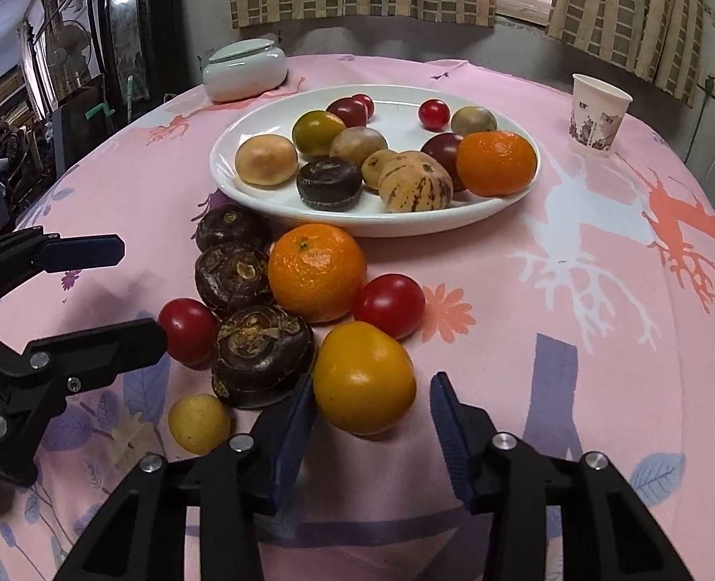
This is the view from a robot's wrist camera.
depth to the small yellow fruit near column 198, row 423 (inches) ... 4.1
more distant: point column 159, row 92 or the yellow-orange fruit near column 363, row 376 ... point column 159, row 92
point column 456, row 329 depth (from camera) (inches) ... 5.7
estimated depth of point column 400, row 377 (inches) ... 4.1
more distant: point column 495, row 139 or point column 283, row 469 ... point column 495, row 139
